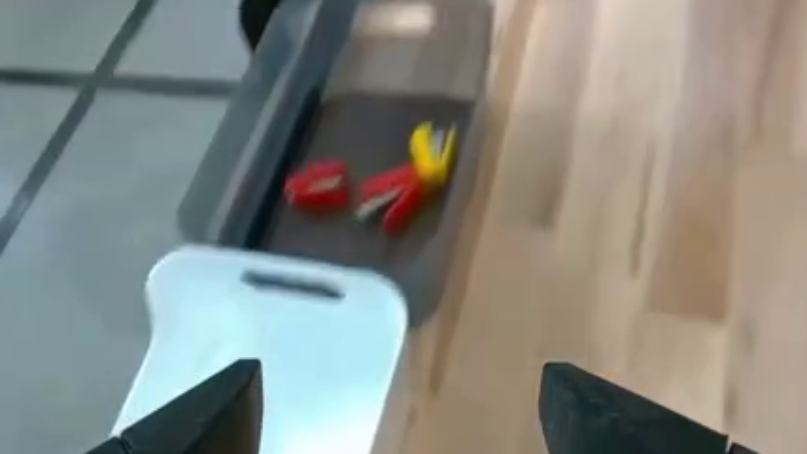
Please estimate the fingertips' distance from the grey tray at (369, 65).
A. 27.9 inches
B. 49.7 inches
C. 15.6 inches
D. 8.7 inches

C

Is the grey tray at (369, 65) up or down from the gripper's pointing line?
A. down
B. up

B

